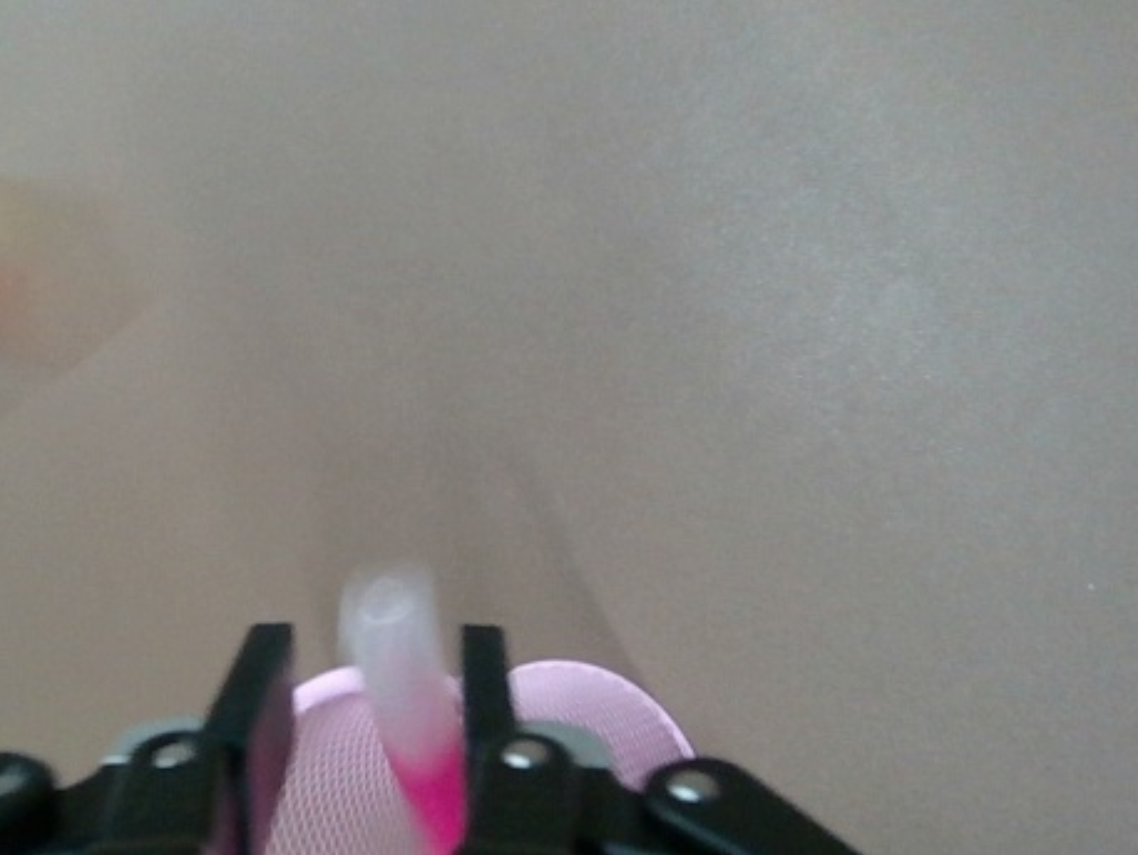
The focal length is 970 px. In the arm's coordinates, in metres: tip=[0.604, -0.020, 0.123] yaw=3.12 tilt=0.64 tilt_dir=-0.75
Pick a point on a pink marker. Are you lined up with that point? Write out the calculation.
Pink marker: pixel (406, 704)
Going straight down, the gripper lands at: (450, 713)
Offset right in the image ≈ -0.006 m
Offset up in the image ≈ 0.002 m
Image right, in the arm's axes = (cos(yaw), sin(yaw)) = (cos(3.12), sin(3.12)) = (-1.000, 0.022)
Image up, in the arm's axes = (-sin(yaw), cos(yaw)) = (-0.022, -1.000)
Move = offset right × image right + offset up × image up = -0.006 × (-1.000, 0.022) + 0.002 × (-0.022, -1.000) = (0.006, -0.002) m
New position = tip + move = (0.604, -0.020) + (0.006, -0.002) = (0.610, -0.022) m
Distance to move = √(0.006² + (-0.002)²) = 0.006 m
Lined up (within 0.02 m)? 0.006 < 0.02, so yes
